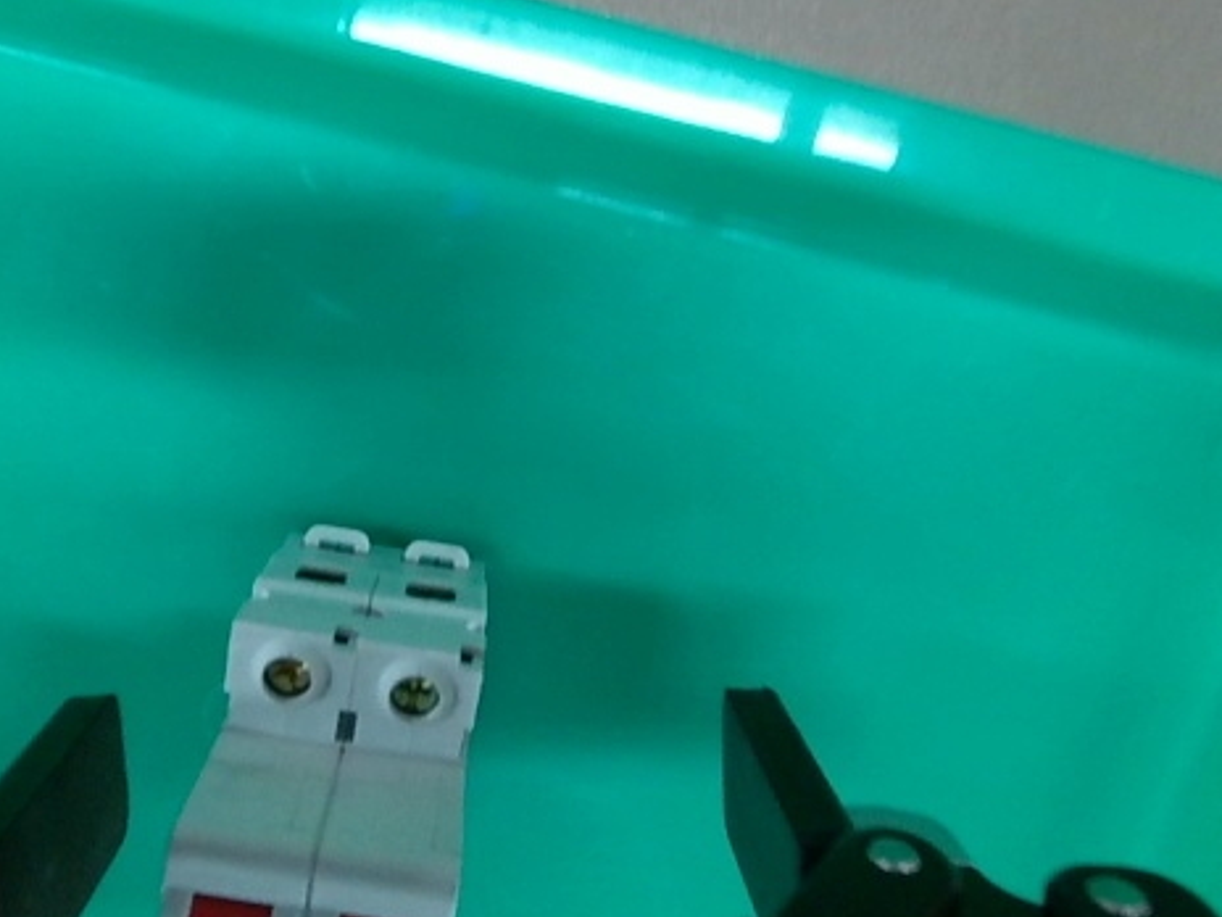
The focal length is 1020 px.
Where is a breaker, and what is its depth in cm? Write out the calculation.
Location: (333, 770)
Edge pixels: (214, 743), (465, 773)
Span in pixels = sqrt((465 - 214)**2 + (773 - 743)**2) = 253 px
Real span ~ 3.5 cm
Distance from the camera = focal length * real span / span in pixels = 1020 * 3.5 / 253 = 14.1 cm
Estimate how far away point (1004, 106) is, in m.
0.17
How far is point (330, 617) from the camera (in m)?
0.15
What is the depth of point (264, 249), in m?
0.17
